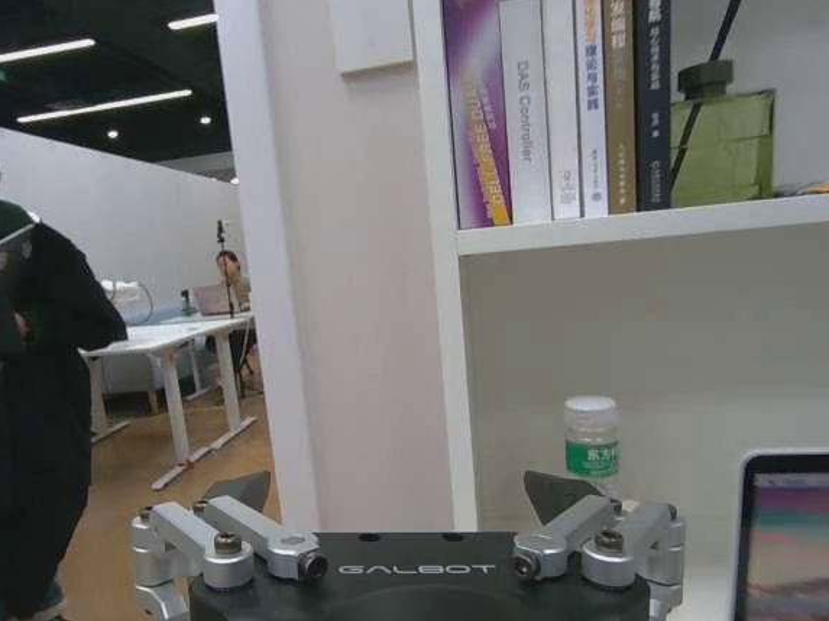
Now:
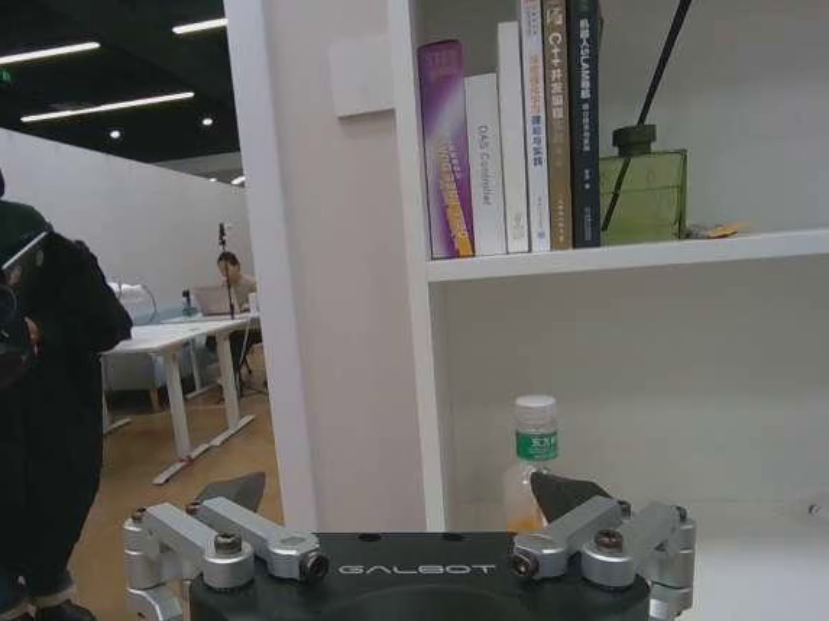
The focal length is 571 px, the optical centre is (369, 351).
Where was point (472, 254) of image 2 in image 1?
[509, 222]
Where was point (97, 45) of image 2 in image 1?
[92, 42]
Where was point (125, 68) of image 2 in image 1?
[121, 66]
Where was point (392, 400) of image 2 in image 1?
[407, 402]
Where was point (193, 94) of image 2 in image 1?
[190, 92]
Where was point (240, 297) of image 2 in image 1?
[240, 296]
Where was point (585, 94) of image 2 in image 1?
[654, 16]
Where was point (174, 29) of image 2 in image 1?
[170, 25]
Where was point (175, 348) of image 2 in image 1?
[173, 348]
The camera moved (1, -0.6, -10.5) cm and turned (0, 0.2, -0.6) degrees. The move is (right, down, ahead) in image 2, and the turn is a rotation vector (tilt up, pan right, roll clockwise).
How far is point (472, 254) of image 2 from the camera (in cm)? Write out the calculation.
Same point in image 1: (509, 222)
Lens distortion: small
Without the rotation = (509, 222) rotated by (0, -0.2, 0.6) degrees = (508, 224)
Shift in x = 508 - 472 = 36 px
Pixels from centre = 508 - 369 = 139 px
Depth = (focal length * move right - pixels from centre * move ahead) / shift = (571 * 1 - 139 * (-10.5)) / 36 = (571 - (-1459.5)) / 36 = 2030.5 / 36 = 56.4 cm
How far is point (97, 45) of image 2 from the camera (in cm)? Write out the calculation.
Same point in image 1: (92, 42)
Lens distortion: small
Without the rotation = (92, 42) rotated by (0, -0.2, 0.6) degrees = (93, 39)
Shift in y = 39 - 45 = -6 px, too small to triangulate
Depth by eye ≈ 568.6 cm
